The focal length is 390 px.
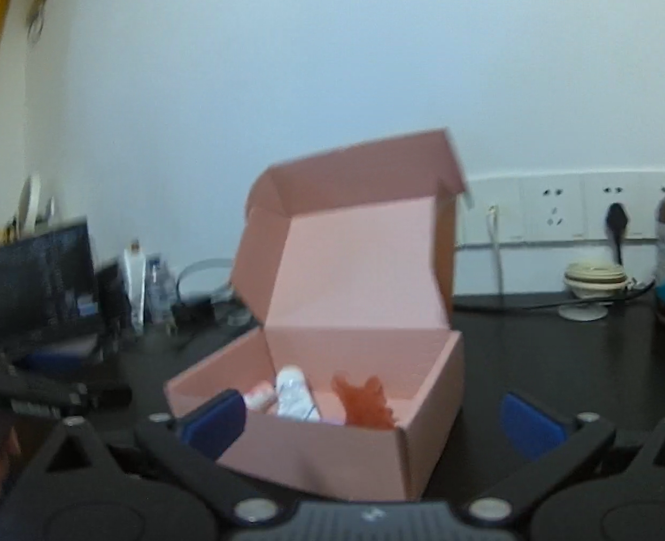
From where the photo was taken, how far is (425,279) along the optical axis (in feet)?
0.943

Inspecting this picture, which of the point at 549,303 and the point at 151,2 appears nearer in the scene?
the point at 549,303

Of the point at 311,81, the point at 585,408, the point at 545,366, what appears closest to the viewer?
the point at 585,408

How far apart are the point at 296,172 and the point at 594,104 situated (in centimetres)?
40.2

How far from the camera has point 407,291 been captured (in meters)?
0.291

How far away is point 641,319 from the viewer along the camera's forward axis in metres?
0.326

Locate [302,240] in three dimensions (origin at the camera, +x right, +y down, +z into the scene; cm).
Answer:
(-2.7, -2.8, 36.4)

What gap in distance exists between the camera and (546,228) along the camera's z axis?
0.472m

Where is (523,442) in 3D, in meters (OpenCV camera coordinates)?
(0.058, 0.052, 0.103)

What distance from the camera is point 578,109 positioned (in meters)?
0.420

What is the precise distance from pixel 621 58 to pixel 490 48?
0.618 feet

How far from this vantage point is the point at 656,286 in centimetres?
30.1

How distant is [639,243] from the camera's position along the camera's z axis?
16.15 inches

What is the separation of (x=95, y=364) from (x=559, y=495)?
24.29 inches

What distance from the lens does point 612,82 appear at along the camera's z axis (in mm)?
386

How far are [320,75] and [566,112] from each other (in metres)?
0.379

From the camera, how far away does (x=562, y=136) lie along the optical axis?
44.0 centimetres

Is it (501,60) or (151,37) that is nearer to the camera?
(501,60)

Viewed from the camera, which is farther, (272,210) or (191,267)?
(191,267)

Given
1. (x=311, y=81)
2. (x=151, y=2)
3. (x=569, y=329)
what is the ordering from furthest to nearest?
(x=151, y=2), (x=311, y=81), (x=569, y=329)

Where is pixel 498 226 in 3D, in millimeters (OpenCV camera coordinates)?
(225, -63, 505)

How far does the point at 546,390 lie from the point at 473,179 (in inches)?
13.12

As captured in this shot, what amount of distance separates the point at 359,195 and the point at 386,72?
0.309 m
